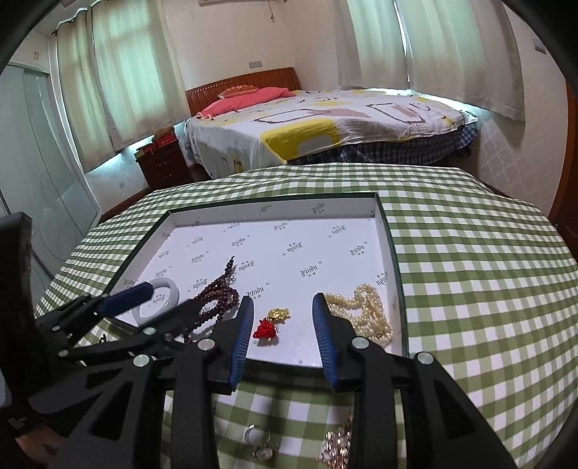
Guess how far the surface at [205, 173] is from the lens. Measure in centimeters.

The surface at [205, 173] sits about 213.2 cm away.

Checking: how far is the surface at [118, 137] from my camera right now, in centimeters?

It's roughly 159.8 cm from the lens.

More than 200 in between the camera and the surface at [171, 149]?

no

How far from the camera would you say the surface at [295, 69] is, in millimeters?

2141 mm, roughly.

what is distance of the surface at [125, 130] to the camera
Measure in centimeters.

It's roughly 161.6 cm from the lens.

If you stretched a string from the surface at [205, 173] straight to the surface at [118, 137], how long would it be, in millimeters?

Roughly 1087 mm in a straight line.

